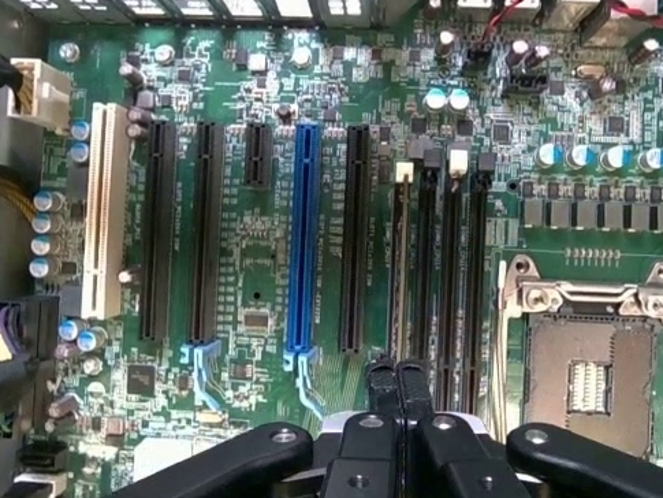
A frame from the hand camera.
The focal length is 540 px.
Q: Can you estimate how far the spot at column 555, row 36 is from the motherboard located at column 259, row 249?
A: About 15.0 cm.
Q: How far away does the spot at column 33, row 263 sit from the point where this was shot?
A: It's 22.3 cm away.
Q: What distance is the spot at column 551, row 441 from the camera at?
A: About 10.4 cm.
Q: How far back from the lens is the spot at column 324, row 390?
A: Looks like 22.2 cm.
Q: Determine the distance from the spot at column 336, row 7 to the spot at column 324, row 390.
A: About 15.1 cm.
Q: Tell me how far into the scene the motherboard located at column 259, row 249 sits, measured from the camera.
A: Somewhere near 22.4 cm.
